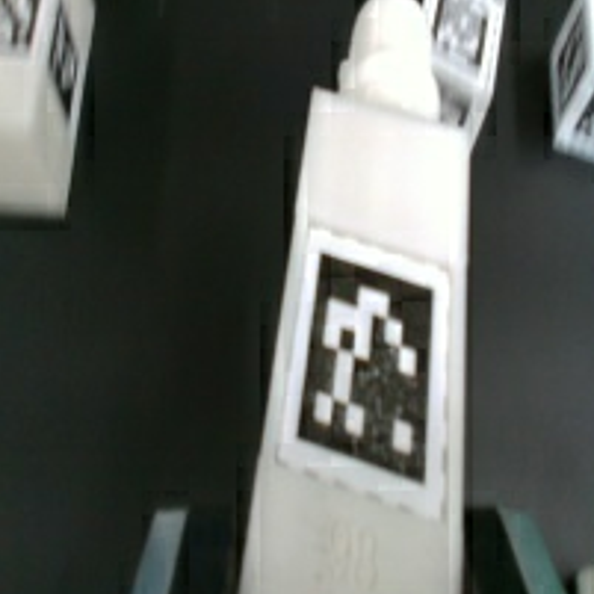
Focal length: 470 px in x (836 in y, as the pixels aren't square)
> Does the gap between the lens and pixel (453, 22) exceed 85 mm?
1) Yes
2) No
1
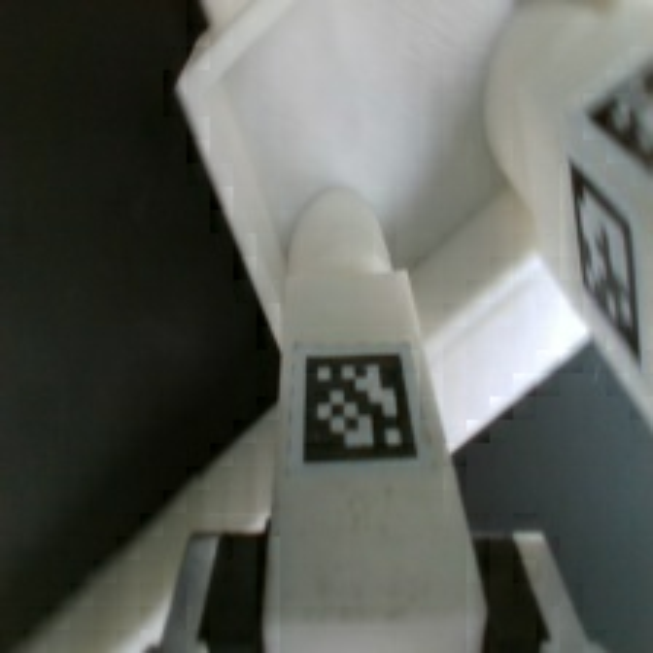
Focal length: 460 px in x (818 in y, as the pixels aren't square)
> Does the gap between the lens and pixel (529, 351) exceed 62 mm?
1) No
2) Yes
2
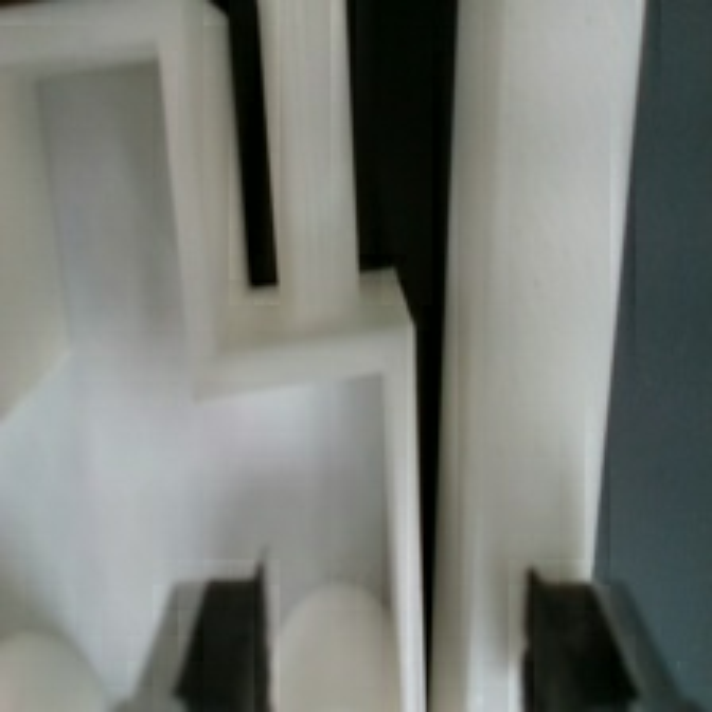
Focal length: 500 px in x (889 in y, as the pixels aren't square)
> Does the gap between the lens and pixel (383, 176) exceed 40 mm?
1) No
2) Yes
2
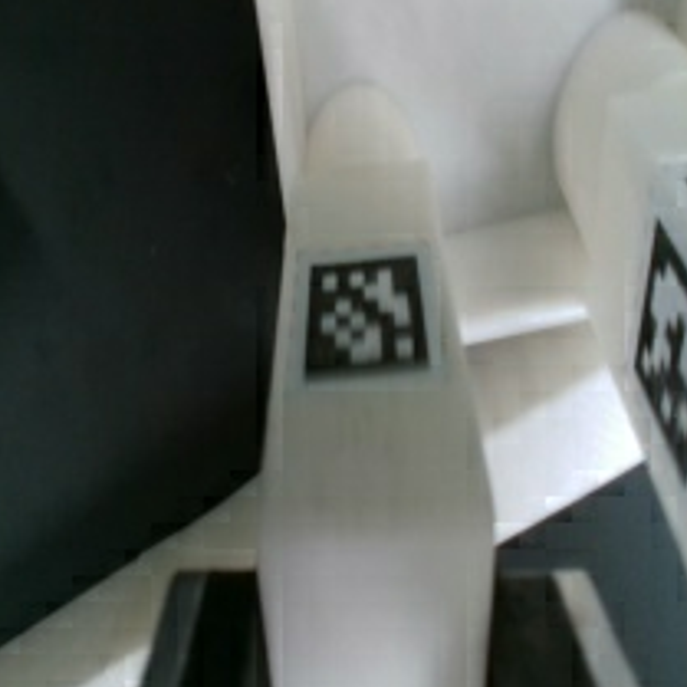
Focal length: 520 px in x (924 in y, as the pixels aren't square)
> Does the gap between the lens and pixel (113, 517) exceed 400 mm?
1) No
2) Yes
1
